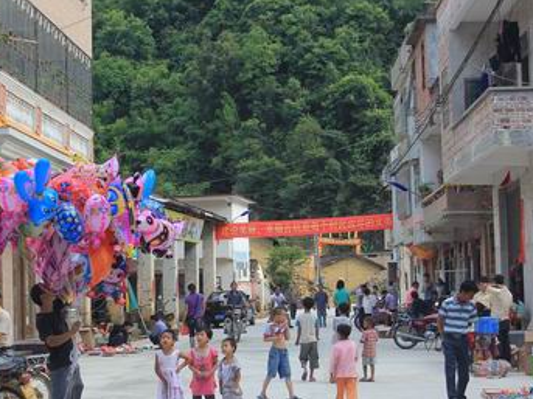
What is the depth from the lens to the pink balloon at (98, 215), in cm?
984.4
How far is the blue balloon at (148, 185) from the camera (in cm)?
1103.1
